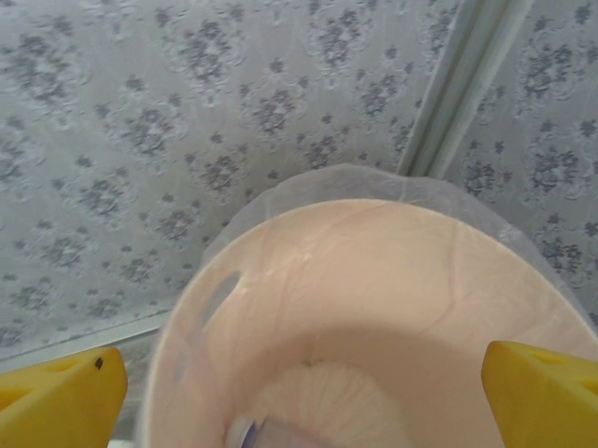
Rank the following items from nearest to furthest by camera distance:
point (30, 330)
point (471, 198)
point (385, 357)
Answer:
point (471, 198)
point (385, 357)
point (30, 330)

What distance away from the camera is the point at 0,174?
29.2 centimetres

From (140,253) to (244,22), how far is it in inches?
11.00

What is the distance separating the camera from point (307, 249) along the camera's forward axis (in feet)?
0.999

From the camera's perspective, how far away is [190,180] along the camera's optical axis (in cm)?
37.3

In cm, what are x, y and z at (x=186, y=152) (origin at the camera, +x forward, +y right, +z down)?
(34.5, -10.8, -6.8)

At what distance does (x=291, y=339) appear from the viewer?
41.8 cm

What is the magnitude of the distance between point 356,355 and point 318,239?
0.716ft

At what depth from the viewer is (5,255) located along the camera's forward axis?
1.161ft

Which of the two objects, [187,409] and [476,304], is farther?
[476,304]

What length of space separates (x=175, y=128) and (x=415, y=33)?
0.784 feet

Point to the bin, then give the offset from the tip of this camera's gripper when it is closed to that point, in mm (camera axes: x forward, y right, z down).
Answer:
(392, 261), offset (229, 81, -2)

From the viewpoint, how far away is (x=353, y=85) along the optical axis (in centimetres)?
35.9

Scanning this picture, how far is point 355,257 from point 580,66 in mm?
236

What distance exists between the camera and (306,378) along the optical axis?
45.5 cm

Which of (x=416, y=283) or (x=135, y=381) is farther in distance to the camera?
(x=135, y=381)

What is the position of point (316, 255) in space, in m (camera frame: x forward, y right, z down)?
(0.314, 0.014, 0.026)

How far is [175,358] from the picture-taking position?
207 mm
